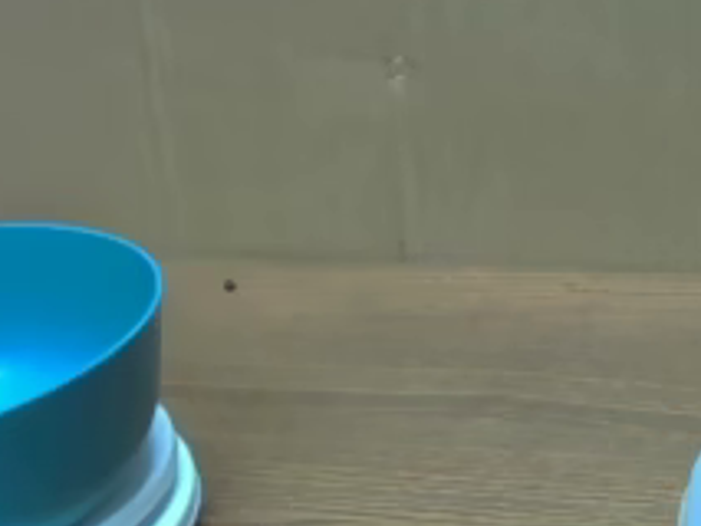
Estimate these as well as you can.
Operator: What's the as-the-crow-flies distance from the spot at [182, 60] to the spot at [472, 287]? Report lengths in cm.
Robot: Around 21.0 cm.
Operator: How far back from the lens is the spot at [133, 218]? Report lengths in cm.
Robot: Around 70.2 cm.
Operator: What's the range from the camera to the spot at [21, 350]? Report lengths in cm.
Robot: Around 45.7 cm.
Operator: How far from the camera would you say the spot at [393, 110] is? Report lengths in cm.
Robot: Around 62.2 cm.
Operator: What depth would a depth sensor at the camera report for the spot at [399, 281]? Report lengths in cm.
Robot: Around 62.9 cm.
